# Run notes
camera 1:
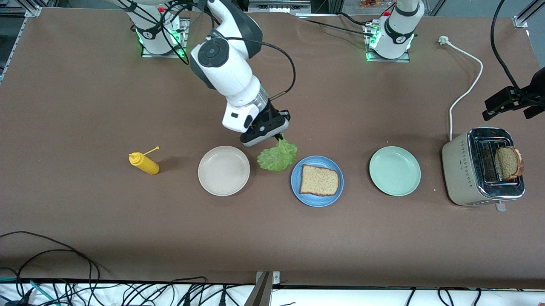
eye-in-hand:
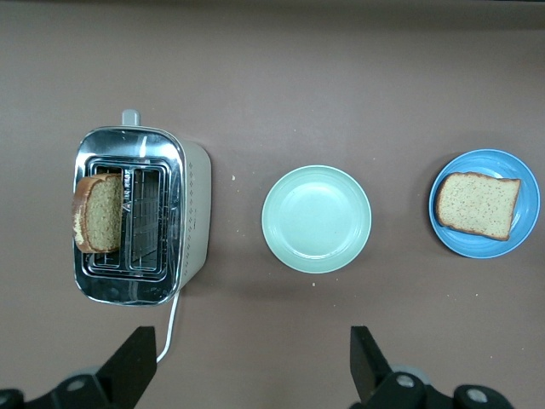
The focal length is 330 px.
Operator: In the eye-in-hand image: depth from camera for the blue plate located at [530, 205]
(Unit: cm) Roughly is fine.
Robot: 59 cm
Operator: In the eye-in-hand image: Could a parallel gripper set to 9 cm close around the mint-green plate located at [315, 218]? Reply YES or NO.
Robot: NO
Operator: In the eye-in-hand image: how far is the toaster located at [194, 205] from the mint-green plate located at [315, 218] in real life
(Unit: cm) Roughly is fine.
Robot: 23 cm
